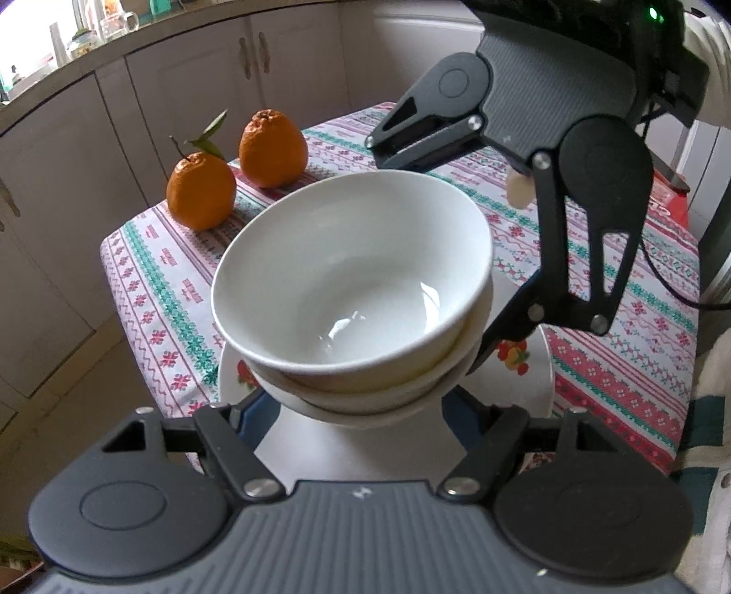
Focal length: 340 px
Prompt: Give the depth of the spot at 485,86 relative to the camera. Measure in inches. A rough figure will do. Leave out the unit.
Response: 5

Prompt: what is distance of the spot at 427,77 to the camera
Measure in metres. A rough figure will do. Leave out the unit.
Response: 0.15

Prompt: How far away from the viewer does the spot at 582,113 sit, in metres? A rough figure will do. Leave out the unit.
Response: 0.10

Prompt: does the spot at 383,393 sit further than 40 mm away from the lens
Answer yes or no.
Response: Yes

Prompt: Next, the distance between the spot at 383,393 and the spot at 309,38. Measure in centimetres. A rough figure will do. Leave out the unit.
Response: 121

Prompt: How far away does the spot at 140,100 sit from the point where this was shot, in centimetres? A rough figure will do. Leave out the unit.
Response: 62

